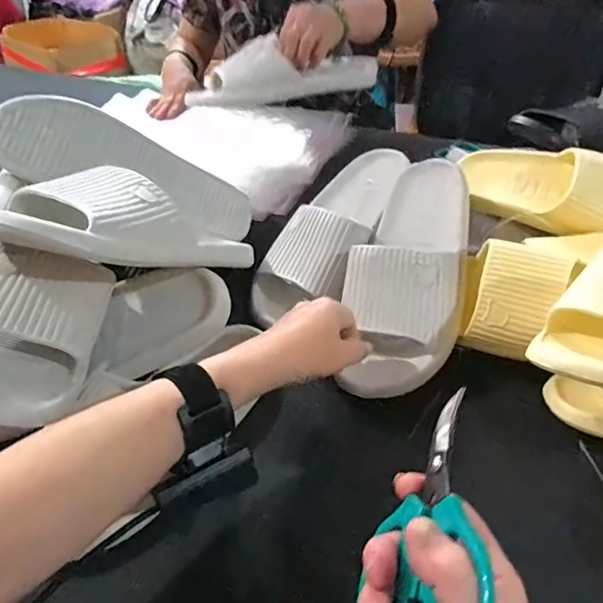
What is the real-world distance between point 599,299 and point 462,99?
1.26m

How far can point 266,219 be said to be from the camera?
72.0 centimetres

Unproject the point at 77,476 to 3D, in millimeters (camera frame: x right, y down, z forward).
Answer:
(-123, 97, 276)

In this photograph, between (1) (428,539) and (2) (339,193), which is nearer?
(1) (428,539)

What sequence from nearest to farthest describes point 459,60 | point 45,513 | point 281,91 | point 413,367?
1. point 45,513
2. point 413,367
3. point 281,91
4. point 459,60

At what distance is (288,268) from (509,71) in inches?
47.41

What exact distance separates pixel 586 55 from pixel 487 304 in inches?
52.04

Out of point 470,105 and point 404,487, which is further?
point 470,105

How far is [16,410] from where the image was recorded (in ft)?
1.15

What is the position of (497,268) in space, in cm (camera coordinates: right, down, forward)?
(18.5, -3.0, 45.4)

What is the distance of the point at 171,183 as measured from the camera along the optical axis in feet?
1.88

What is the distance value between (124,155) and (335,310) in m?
0.32

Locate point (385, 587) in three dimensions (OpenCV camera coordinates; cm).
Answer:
(4.2, 14.1, 23.7)

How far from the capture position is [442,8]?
135.3 centimetres

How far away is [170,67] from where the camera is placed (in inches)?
41.81

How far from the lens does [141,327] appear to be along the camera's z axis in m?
0.47

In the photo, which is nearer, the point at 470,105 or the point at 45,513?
the point at 45,513

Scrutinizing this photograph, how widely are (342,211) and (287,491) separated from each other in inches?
13.30

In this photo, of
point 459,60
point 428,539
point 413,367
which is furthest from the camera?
point 459,60

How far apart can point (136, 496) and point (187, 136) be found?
0.78m

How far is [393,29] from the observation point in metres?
0.83

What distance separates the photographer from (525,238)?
0.53 metres

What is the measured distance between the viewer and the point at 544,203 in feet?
1.84
